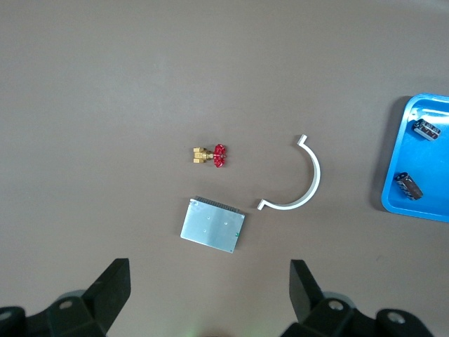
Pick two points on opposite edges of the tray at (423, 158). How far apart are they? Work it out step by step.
True size ≈ 26.1 cm
Edges: (415, 96), (415, 216)
Size in pixels = 216 - 96 = 120 px
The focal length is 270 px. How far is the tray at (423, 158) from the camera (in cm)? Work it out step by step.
Depth = focal length * true size / size in pixels = 270 * 26.1 / 120 = 58.7 cm
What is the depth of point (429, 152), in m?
0.605
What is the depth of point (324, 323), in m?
0.094
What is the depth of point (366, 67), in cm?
58.8
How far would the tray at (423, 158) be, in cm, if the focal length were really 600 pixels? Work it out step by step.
Depth = focal length * true size / size in pixels = 600 * 26.1 / 120 = 130.5 cm
